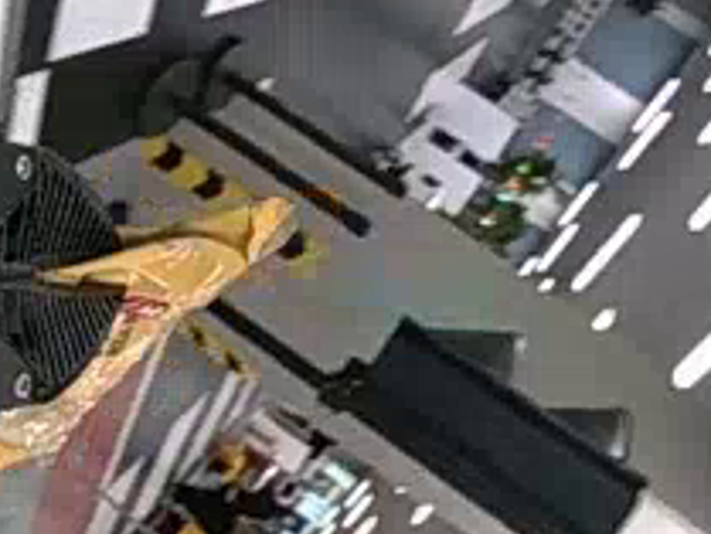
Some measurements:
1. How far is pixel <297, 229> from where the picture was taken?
2.67 meters
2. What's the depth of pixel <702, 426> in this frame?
2.91 meters
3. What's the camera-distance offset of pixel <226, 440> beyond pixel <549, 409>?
8.31 meters
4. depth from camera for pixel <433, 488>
2.83 meters
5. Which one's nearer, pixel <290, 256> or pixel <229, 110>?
pixel <290, 256>
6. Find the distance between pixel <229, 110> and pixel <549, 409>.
2.00 meters
